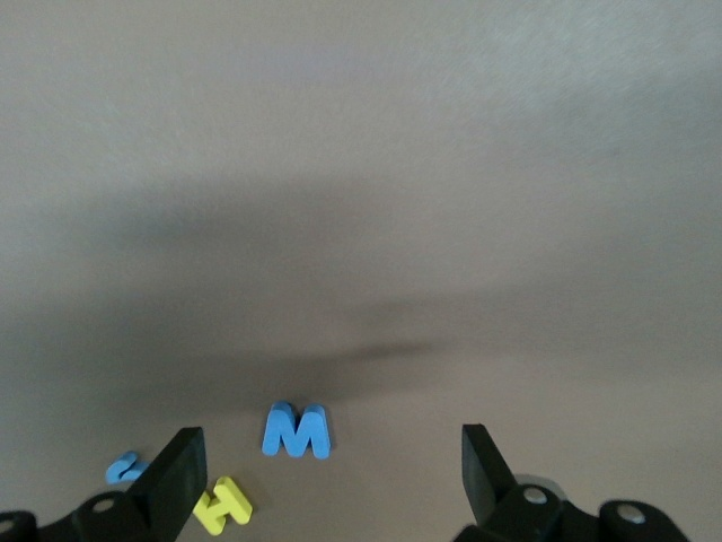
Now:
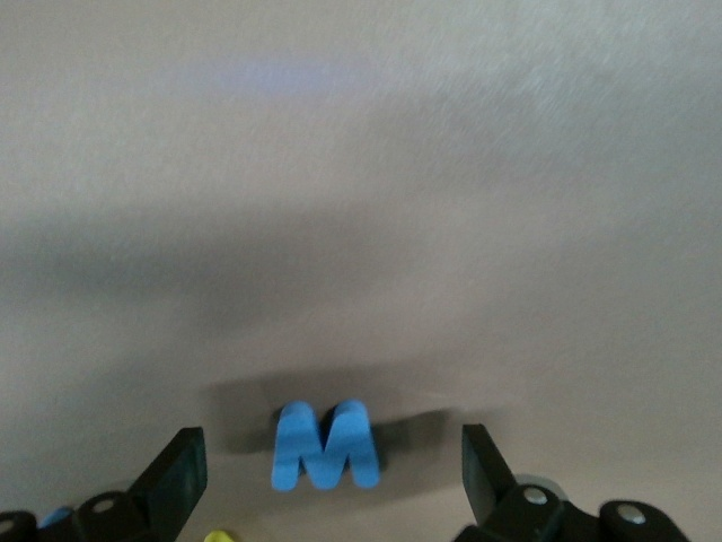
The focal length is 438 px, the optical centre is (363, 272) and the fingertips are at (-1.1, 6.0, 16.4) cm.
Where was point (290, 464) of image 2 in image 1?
[274, 439]
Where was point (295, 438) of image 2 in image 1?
[278, 424]
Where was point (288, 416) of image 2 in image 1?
[275, 410]
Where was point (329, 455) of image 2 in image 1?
[299, 437]
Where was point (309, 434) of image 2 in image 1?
[287, 423]
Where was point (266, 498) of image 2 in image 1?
[257, 457]
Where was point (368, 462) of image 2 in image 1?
[323, 443]
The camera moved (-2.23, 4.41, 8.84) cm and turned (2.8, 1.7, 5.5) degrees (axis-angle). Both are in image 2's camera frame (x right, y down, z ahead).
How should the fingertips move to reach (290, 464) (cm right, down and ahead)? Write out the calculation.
In image 1: (274, 439)
Lens distortion: small
Without the rotation = (274, 439) rotated by (-2.8, -1.7, -5.5) degrees = (276, 474)
Shift in x = 276 - 290 = -14 px
Pixels from centre = 276 - 363 = -87 px
Depth = (focal length · move right - pixels from centre · move ahead) / shift = (438 · (-2.23) - (-87) · 8.84) / (-14) = (-976.74 - (-769.08)) / (-14) = -207.66 / (-14) = 14.8 cm
Right of the camera = (x - centre x) · depth / focal length = (290 - 363) · 14.8 / 438 = -2.5 cm
Down from the camera = (y - centre y) · depth / focal length = (464 - 272) · 14.8 / 438 = 6.5 cm
From the fingertips = (right, down, depth) - fingertips = (-2.5, 6.5, 14.8) - (-1.1, 6.0, 16.4) = (-1.4, 0.5, -1.6) cm
Is that point where the fingertips would close? yes
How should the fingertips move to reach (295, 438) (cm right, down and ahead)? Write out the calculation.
In image 1: (278, 424)
Lens distortion: small
Without the rotation = (278, 424) rotated by (-2.8, -1.7, -5.5) degrees = (279, 458)
Shift in y = 458 - 438 = 20 px
Pixels from centre = 458 - 272 = 186 px
Depth = (focal length · move down - pixels from centre · move ahead) / shift = (438 · 4.41 - 186 · 8.84) / 20 = (1931.58 - 1644.24) / 20 = 287.34 / 20 = 14.4 cm
Right of the camera = (x - centre x) · depth / focal length = (295 - 363) · 14.4 / 438 = -2.2 cm
Down from the camera = (y - centre y) · depth / focal length = (438 - 272) · 14.4 / 438 = 5.5 cm
From the fingertips = (right, down, depth) - fingertips = (-2.2, 5.5, 14.4) - (-1.1, 6.0, 16.4) = (-1.1, -0.5, -2.0) cm
Is that point where the fingertips would close? yes
